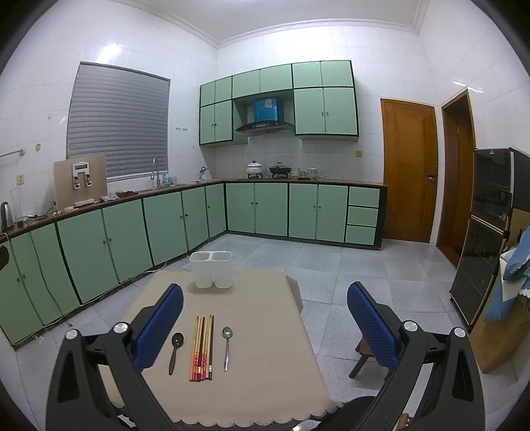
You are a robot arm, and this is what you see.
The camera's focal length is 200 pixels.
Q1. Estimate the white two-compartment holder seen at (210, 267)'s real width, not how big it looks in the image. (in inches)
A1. About 5.8 in.

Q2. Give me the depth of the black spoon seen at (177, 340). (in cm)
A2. Estimated at 44.8 cm.

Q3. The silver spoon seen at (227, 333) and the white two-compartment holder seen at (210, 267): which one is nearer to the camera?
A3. I'd say the silver spoon.

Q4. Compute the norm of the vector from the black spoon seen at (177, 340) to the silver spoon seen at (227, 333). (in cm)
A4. Roughly 14.1 cm in a straight line.

